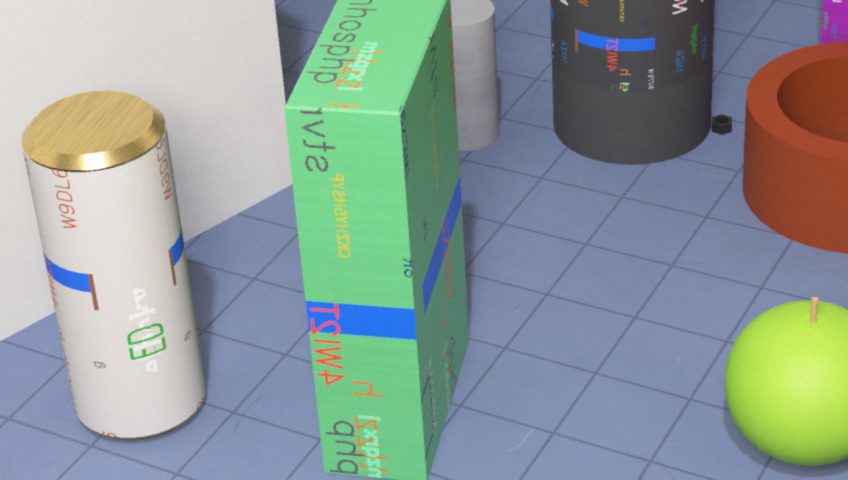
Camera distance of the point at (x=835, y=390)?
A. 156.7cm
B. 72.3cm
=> B
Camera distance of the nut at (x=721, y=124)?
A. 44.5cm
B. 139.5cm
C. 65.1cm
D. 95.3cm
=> D
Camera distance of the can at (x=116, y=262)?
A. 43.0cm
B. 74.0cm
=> B
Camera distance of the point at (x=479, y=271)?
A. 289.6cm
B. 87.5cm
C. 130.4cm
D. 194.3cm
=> B
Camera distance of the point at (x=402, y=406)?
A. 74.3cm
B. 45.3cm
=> A
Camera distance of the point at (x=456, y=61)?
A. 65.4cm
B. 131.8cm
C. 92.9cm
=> C
